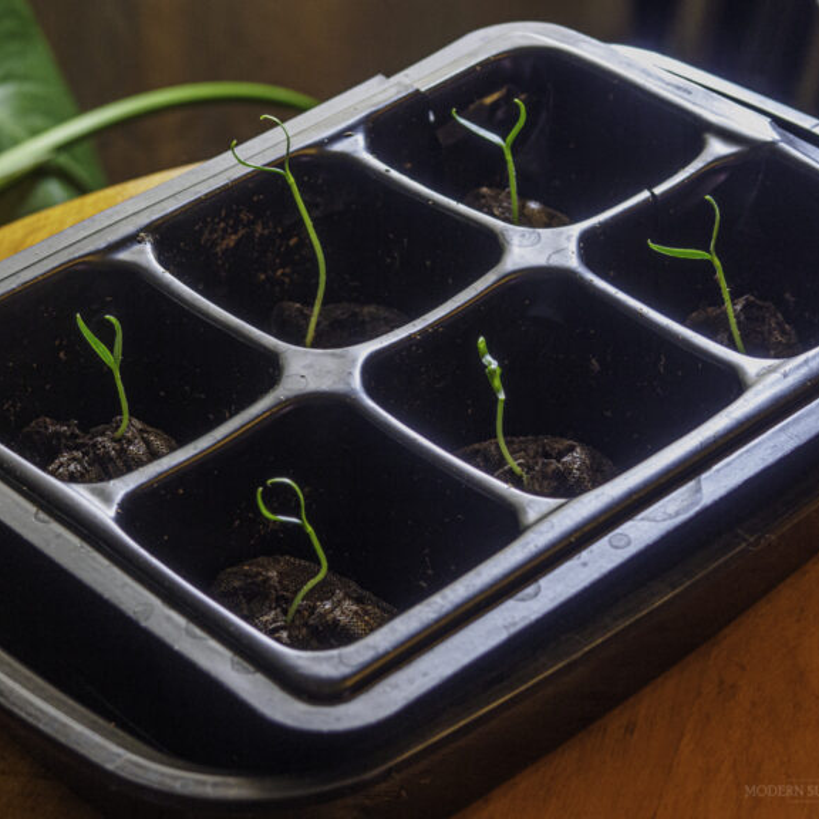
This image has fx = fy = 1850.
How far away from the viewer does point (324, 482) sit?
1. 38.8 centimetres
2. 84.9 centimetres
1
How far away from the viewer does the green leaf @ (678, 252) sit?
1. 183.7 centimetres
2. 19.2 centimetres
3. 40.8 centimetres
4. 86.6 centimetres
3
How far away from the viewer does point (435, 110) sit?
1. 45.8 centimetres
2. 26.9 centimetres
1
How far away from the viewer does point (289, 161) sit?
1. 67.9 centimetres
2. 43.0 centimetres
2
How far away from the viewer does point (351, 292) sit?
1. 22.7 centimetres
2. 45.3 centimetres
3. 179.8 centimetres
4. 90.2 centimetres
2
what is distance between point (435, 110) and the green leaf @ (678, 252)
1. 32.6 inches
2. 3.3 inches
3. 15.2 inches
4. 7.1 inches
2
